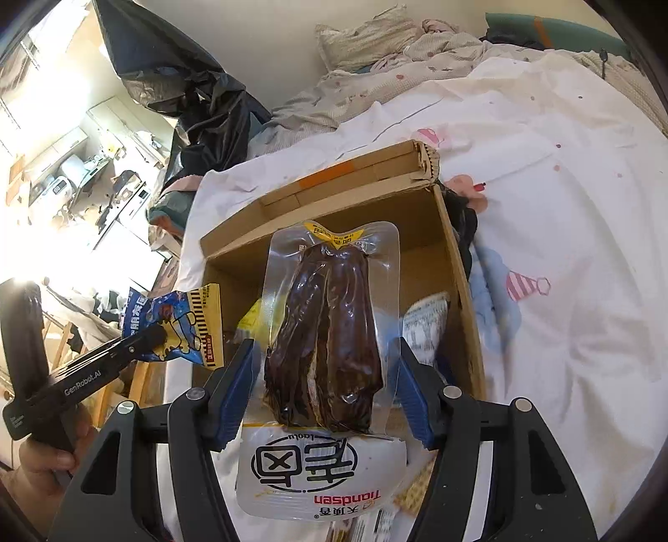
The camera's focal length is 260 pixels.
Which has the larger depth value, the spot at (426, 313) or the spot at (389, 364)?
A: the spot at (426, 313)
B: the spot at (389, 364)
A
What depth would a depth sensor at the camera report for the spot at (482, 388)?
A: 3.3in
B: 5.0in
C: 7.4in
B
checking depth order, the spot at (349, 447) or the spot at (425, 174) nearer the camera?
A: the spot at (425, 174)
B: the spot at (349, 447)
B
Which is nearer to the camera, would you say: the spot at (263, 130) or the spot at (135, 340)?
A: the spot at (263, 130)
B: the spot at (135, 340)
B
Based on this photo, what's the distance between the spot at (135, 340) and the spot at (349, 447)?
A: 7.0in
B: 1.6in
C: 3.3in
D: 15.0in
A
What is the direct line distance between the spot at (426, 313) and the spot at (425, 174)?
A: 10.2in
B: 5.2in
B
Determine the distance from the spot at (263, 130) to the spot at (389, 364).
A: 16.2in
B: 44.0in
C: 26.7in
B
